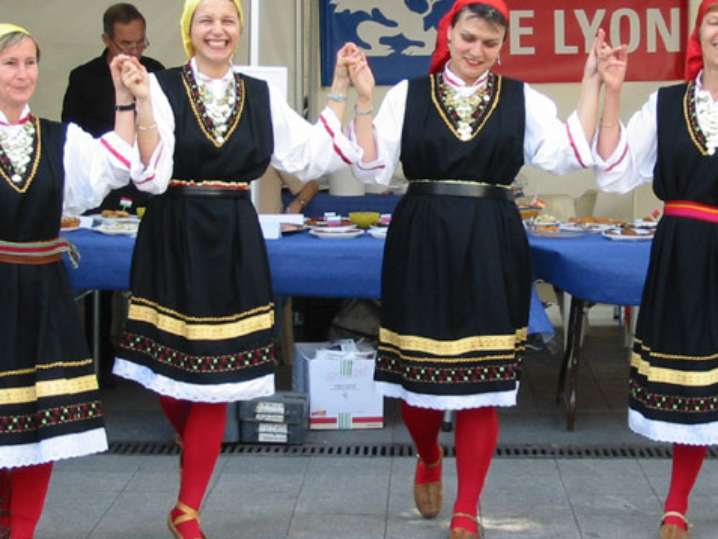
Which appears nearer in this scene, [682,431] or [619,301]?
[682,431]

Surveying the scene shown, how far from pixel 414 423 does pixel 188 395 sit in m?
0.79

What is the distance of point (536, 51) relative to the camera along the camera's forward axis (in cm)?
757

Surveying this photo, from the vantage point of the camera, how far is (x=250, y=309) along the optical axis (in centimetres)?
383

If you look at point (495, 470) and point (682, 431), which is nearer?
point (682, 431)

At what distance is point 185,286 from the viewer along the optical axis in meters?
3.78

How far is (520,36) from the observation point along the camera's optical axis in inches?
298

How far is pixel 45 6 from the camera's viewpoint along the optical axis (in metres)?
7.54

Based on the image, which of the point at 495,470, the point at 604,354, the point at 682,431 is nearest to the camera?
the point at 682,431

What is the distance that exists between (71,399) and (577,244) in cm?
242

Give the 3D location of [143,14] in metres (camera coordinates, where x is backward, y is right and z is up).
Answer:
(-7.52, -1.26, 1.49)

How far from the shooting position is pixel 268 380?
3.89 metres

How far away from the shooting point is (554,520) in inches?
168

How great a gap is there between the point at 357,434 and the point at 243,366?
65.1 inches

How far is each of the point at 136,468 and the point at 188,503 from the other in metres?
1.07

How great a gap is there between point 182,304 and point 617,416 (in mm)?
2542

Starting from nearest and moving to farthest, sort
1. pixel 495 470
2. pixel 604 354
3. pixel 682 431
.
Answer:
pixel 682 431
pixel 495 470
pixel 604 354

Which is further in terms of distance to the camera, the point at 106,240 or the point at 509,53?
the point at 509,53

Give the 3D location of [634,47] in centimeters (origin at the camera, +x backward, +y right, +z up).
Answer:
(-751, 162, 131)

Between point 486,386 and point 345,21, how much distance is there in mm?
4079

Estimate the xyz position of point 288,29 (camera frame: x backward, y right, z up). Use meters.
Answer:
(-7.49, -0.41, 1.40)

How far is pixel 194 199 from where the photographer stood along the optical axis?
378 cm

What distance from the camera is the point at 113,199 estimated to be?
643 centimetres
